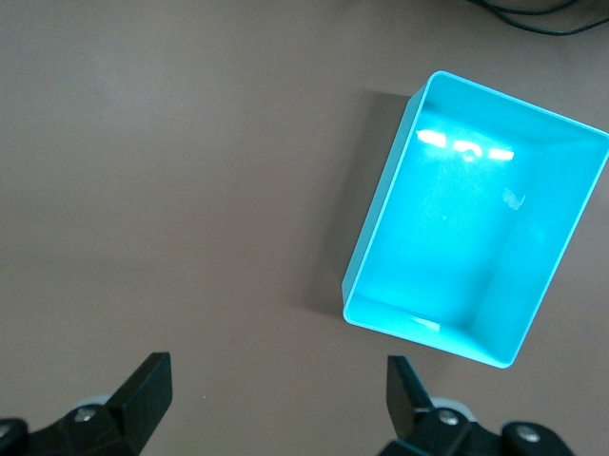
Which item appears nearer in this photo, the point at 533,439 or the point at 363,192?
the point at 533,439

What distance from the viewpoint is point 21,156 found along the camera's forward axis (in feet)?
1.67

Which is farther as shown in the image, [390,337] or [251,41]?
[390,337]

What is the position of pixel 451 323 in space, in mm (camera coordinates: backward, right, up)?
(-576, 227, -148)

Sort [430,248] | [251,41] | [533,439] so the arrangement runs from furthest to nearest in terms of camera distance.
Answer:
[430,248], [251,41], [533,439]

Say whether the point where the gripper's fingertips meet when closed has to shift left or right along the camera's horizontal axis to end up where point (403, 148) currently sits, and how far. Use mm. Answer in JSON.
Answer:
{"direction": "right", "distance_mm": 126}

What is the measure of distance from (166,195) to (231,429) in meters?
0.39

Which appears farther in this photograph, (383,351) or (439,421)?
(383,351)

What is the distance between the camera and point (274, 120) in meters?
0.51

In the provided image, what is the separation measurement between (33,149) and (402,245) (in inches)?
21.31

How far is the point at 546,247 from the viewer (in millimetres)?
485

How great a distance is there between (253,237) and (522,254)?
15.25 inches

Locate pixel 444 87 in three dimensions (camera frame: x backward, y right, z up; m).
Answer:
(-0.445, 0.168, 0.173)

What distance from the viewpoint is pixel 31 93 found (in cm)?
49.5

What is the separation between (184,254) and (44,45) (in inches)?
13.12

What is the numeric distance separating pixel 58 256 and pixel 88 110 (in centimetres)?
21.5

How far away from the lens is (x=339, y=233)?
545 millimetres

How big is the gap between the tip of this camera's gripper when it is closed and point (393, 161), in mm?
363

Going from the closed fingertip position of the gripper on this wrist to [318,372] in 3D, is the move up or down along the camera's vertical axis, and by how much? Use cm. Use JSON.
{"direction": "down", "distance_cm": 16.8}

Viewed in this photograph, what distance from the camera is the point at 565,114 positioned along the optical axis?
0.53m

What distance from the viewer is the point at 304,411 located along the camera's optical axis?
1.945 ft

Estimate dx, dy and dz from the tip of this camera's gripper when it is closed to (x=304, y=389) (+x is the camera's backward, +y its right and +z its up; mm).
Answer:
(-422, 6, -195)

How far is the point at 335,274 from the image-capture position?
555 millimetres

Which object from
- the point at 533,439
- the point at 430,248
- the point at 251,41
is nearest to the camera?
the point at 533,439

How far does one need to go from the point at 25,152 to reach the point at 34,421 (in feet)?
1.38

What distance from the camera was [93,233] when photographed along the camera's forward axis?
53.0 cm

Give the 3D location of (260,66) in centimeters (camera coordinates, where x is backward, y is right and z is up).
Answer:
(-50.0, -6.4, 22.4)
